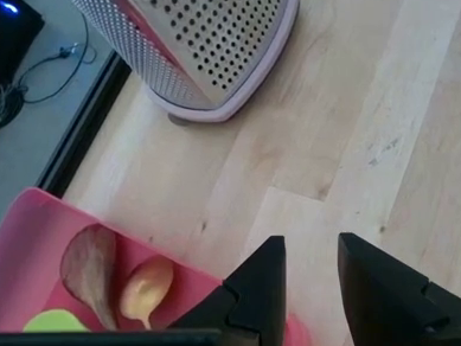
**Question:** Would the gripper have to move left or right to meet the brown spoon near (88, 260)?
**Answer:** left

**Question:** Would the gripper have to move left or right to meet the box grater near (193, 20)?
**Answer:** left

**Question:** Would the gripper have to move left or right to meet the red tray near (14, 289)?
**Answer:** left

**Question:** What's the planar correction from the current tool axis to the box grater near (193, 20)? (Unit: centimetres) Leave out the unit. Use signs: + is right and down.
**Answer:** [-6.5, -6.9]

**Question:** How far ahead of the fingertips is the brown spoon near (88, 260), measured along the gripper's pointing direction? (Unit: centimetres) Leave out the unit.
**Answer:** 18.0

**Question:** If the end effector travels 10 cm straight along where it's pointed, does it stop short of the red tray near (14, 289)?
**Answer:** yep

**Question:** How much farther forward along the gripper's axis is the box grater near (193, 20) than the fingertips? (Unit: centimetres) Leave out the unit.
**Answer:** 18.9

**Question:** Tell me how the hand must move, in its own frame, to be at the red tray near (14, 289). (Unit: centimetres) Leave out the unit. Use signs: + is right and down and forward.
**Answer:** [-24.4, 15.5, 19.2]

